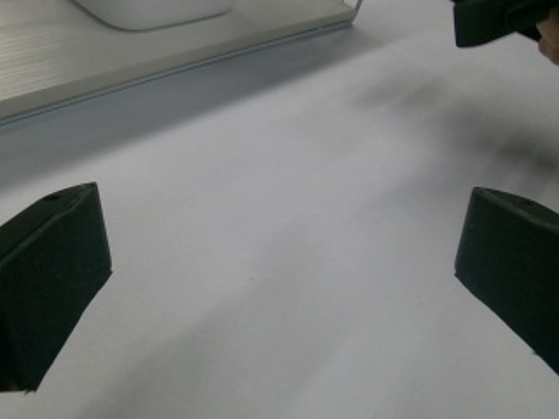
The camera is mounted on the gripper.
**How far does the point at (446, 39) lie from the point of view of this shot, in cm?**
Looks like 42.8 cm.

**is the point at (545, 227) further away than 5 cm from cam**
yep

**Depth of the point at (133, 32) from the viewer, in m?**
Looks like 0.244 m.

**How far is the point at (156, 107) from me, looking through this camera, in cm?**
Around 22.7 cm.

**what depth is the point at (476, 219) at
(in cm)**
I'd say 9.3 cm.

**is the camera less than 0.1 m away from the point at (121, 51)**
nope

